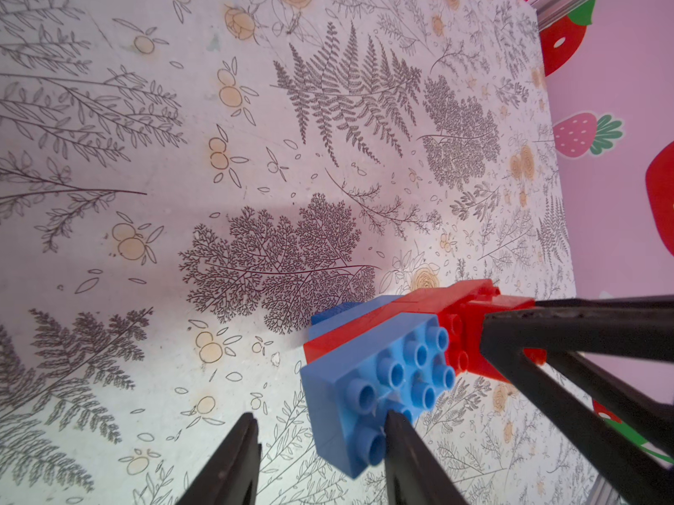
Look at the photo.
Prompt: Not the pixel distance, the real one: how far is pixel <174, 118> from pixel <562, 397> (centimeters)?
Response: roughly 20.1 centimeters

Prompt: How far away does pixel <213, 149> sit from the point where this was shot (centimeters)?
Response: roughly 15.6 centimeters

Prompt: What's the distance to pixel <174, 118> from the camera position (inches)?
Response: roughly 5.7 inches

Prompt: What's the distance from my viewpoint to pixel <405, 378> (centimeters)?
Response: roughly 9.2 centimeters

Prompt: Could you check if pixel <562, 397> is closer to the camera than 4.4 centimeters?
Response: no

